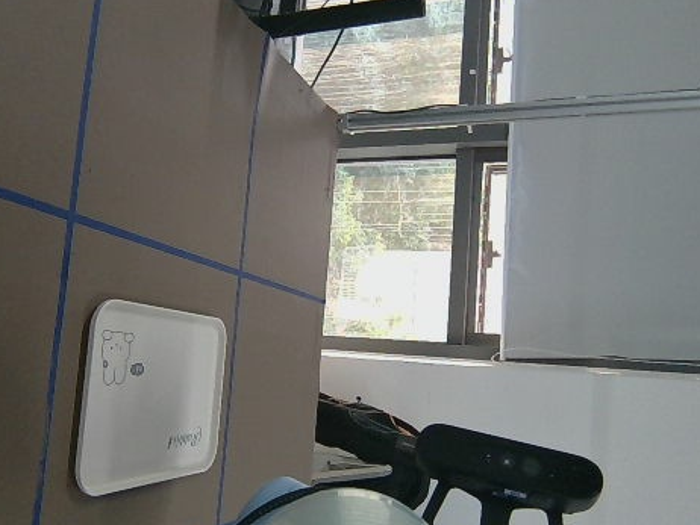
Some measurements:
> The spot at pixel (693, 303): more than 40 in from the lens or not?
Yep
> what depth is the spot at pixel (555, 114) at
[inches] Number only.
55.1
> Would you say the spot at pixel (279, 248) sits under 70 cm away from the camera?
Nope
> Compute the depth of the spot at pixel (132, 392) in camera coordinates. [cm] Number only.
83.5
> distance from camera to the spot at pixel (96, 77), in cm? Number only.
76.7
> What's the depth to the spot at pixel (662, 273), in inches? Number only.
94.0
